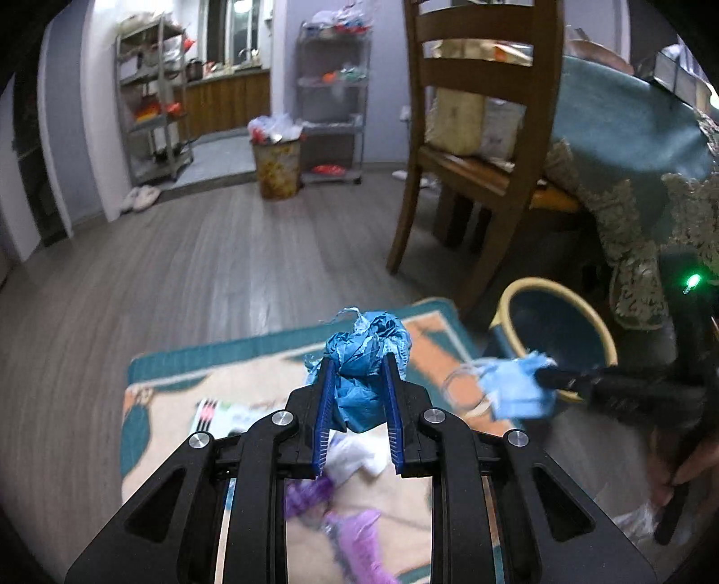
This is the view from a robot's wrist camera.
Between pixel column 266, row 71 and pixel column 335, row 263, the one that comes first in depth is pixel column 335, row 263.
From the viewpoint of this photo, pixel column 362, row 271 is 0.866 meters away.
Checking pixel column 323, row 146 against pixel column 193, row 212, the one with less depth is pixel column 193, row 212.
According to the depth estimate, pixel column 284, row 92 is 1.074 meters from the camera.
